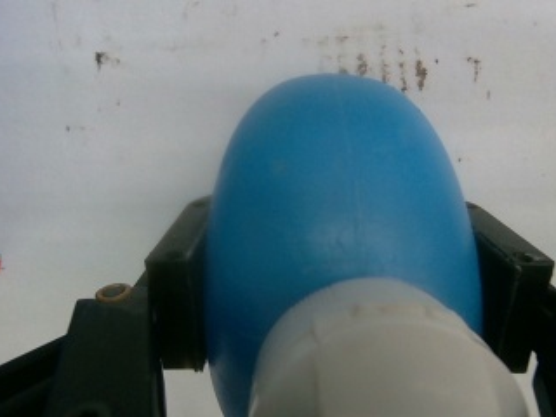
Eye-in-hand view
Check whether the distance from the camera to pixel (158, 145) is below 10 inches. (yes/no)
Yes.

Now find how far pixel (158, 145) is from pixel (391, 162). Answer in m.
0.169 metres.

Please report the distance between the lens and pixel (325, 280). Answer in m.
0.069 metres.

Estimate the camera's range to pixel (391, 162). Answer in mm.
78 millimetres.

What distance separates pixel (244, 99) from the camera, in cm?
21.5 centimetres.

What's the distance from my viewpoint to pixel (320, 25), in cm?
20.9 centimetres.

